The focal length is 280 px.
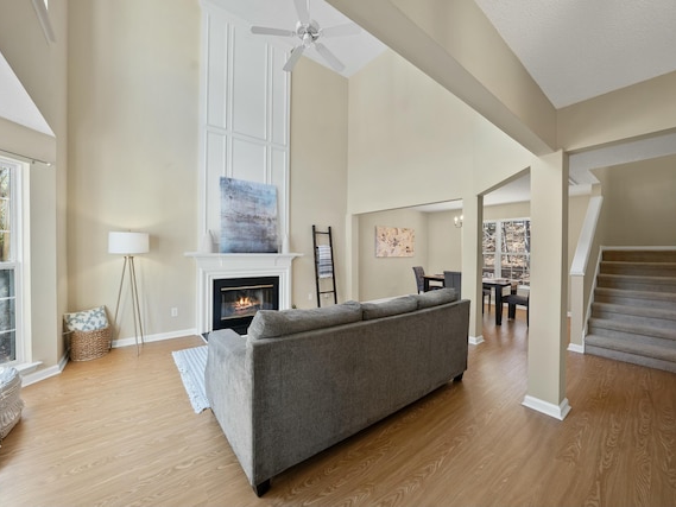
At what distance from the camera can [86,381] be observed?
2.63m

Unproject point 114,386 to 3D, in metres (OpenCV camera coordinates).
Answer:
(-2.09, 1.25, 2.56)

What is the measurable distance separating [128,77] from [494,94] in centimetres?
447

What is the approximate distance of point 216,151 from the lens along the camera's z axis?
14.2ft

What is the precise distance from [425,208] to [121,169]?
6.42 meters

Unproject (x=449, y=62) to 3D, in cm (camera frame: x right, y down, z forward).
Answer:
(46, -79, 117)

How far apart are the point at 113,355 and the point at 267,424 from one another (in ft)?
9.78

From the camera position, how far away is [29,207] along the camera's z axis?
2545 millimetres

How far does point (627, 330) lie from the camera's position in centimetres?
354

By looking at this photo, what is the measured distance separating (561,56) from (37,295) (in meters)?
4.57

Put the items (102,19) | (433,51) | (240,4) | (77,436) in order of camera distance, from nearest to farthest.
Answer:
(433,51) → (77,436) → (102,19) → (240,4)

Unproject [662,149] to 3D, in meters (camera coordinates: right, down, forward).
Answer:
(3.27, -1.06, 2.93)

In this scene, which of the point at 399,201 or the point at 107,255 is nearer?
the point at 107,255

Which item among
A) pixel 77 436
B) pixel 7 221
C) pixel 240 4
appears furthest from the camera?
pixel 240 4

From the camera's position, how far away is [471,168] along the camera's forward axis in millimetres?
3944

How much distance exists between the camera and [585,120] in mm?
2116

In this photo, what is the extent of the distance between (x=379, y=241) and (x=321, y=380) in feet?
17.3

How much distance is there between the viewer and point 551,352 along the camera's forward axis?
7.52 feet

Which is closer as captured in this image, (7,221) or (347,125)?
(7,221)

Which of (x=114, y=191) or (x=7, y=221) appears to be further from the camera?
(x=114, y=191)

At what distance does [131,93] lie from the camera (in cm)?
366

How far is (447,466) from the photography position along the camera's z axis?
170cm

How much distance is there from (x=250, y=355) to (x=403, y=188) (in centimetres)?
413
